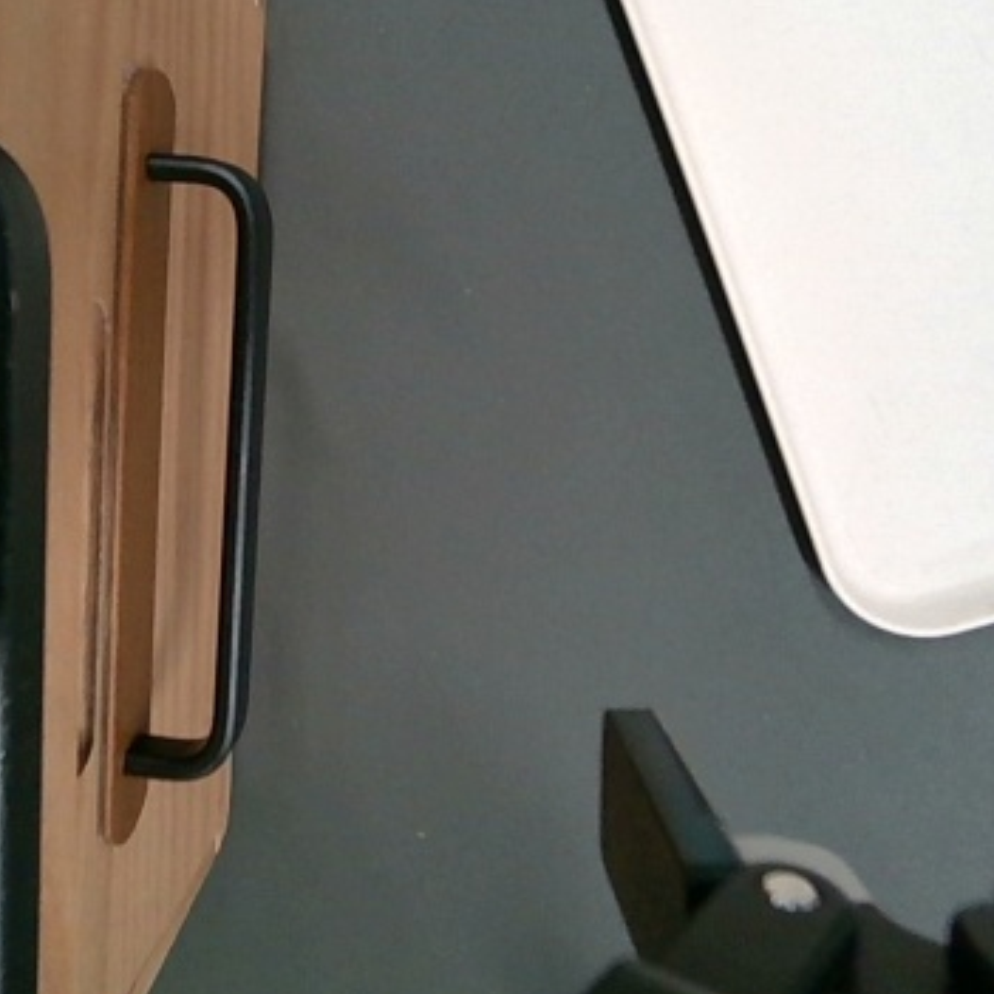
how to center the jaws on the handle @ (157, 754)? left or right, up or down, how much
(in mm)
40 mm to the left and 74 mm down
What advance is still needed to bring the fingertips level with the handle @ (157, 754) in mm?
136 mm
